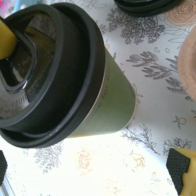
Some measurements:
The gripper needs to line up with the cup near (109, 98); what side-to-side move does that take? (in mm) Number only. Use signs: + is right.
14

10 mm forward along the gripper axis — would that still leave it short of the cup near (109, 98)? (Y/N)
Y

